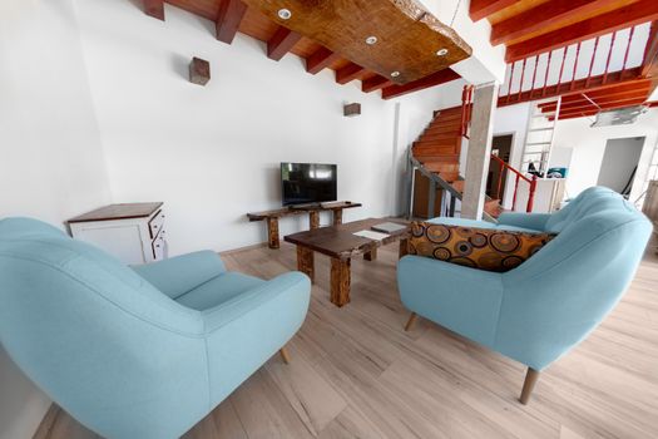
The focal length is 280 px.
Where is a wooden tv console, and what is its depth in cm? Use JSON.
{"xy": [300, 211], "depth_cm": 276.7}
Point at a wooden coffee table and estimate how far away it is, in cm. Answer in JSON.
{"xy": [342, 251], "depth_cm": 157.5}
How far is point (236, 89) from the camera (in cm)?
238.6
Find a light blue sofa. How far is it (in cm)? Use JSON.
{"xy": [535, 285], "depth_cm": 103.7}
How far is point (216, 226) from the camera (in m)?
2.44
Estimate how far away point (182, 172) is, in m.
2.21
